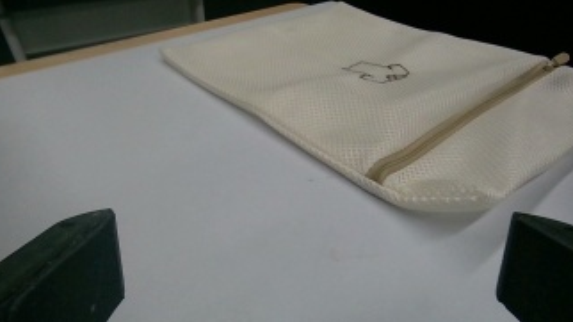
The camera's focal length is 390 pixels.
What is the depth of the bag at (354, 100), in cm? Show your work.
Actual span ~ 38.9 cm
Edge pixels: (164, 56), (568, 150)
Span in pixels = sqrt((568 - 164)**2 + (150 - 56)**2) = 415 px
Depth = focal length * actual span / span in pixels = 390 * 38.9 / 415 = 36.6 cm
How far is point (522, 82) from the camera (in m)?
0.371
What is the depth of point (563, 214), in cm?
26.1
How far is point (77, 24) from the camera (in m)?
1.472
